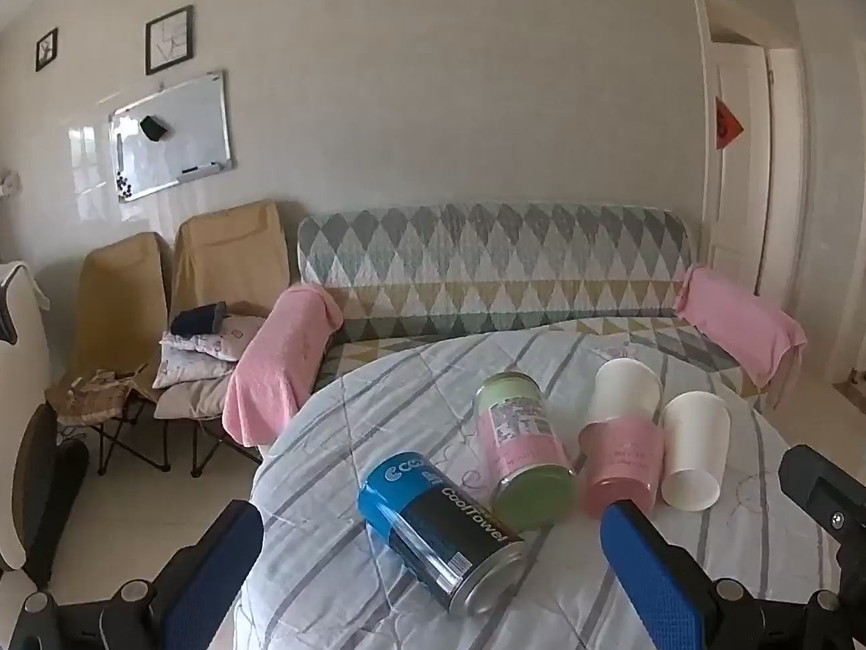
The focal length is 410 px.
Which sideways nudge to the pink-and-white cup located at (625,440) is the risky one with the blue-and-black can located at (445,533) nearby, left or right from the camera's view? left
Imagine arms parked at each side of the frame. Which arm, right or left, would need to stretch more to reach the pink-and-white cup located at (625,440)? left
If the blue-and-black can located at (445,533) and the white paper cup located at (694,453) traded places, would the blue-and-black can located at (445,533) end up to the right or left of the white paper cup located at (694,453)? right
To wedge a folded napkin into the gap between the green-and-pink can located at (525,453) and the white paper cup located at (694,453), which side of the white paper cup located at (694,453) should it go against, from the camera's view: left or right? left
